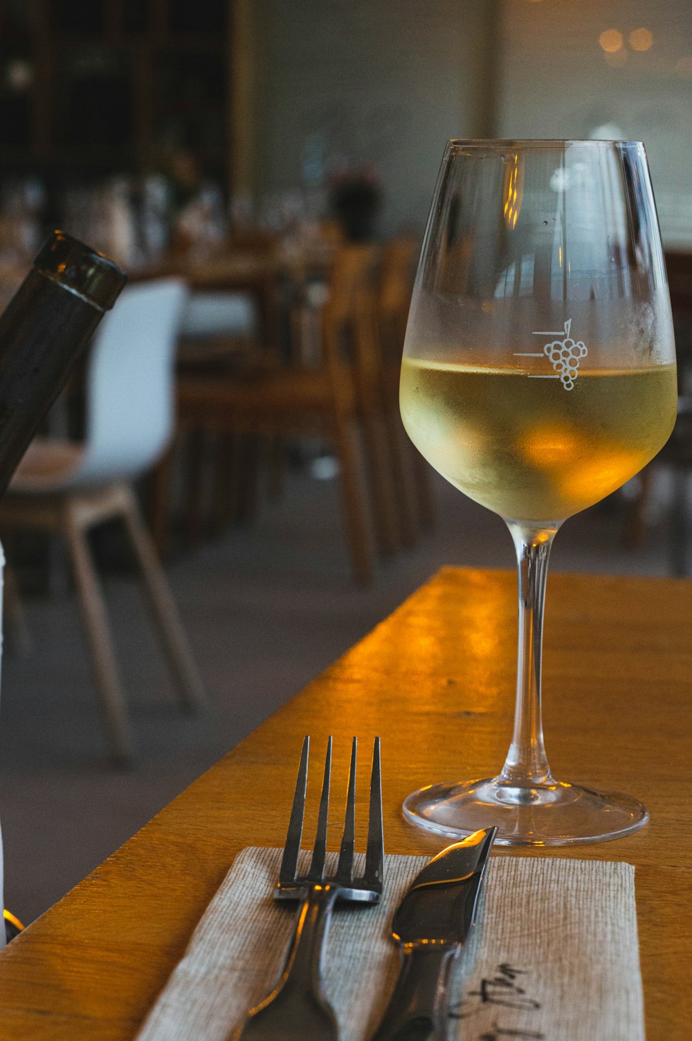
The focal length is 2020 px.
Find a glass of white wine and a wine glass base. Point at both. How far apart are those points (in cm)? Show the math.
Glass of white wine: pixel (536, 401), depth ~ 62.7 cm
Wine glass base: pixel (524, 811), depth ~ 65.2 cm
Offset in the image plane ~ 13.1 cm
Depth offset = 65.2 - 62.7 = 2.5 cm
Straight-line distance = sqrt(offset in the image plane**2 + depth offset**2) = sqrt(13.1**2 + 2.5**2) = 13.3 cm
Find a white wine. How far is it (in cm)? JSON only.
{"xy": [536, 431], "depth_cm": 63.3}
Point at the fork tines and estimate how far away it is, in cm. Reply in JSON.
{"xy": [349, 830], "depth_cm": 59.8}
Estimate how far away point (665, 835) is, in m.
0.639
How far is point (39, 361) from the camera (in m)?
0.628
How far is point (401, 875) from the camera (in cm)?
59.1
